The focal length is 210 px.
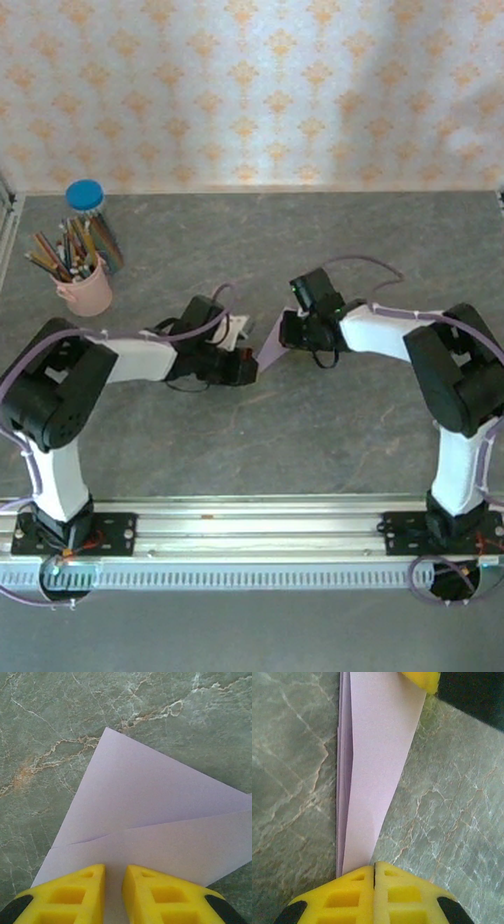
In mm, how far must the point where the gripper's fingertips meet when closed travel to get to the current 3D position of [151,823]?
28

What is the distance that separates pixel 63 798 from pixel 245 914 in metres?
0.091

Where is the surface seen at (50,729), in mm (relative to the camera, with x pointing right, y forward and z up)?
(-39, 104, 35)

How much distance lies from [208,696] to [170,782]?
0.037 meters

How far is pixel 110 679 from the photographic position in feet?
0.307

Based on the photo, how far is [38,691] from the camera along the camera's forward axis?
4.17 inches

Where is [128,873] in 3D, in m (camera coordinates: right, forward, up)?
(0.001, 0.087, -0.032)

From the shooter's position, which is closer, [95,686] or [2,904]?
[95,686]

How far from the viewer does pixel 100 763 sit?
0.096 meters

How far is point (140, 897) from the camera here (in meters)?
0.064

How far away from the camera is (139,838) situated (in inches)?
3.54

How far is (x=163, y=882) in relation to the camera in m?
0.073

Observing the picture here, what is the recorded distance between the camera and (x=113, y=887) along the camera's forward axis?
0.312 feet

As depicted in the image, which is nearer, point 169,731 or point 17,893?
point 169,731

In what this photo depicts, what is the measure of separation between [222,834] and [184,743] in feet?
0.127

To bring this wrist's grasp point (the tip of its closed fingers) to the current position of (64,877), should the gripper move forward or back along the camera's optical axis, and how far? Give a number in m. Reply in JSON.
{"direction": "back", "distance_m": 0.017}

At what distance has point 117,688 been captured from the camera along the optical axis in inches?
3.64

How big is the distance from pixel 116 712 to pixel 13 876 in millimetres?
105

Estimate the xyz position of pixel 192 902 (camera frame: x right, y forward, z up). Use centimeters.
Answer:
(2.0, 6.2, -3.1)

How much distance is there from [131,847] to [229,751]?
0.182ft

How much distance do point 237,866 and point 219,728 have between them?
0.053 meters

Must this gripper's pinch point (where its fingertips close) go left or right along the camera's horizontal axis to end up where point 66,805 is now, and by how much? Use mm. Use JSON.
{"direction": "left", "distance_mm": 26}

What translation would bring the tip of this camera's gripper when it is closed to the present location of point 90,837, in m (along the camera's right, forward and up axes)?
(-0.014, 0.005, 0.016)

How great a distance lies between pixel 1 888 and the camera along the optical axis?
0.382 feet
